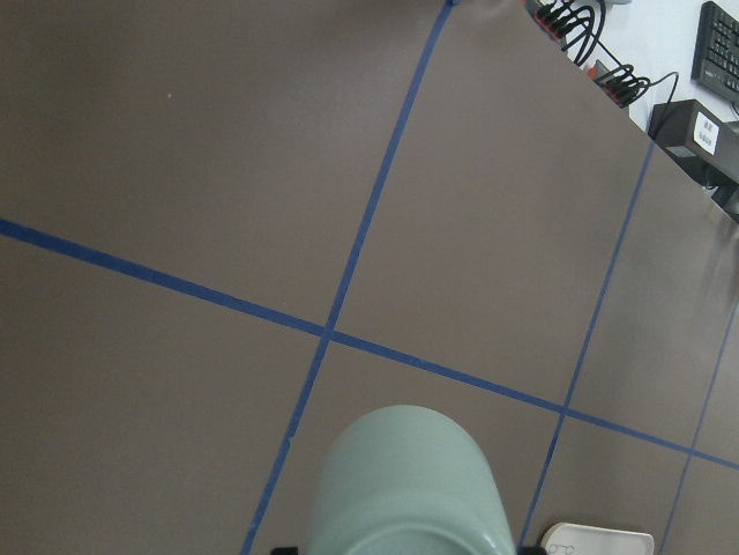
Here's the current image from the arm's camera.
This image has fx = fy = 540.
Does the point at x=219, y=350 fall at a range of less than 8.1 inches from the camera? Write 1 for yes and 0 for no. 0
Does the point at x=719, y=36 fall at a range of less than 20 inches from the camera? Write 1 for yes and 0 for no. 0
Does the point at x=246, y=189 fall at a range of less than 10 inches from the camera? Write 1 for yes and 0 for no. 0
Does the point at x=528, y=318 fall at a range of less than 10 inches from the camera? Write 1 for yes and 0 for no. 0
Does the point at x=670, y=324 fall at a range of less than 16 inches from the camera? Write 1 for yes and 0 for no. 0
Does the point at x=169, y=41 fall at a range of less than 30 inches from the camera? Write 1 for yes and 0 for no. 1
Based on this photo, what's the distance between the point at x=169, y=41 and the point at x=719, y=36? 40.0 inches
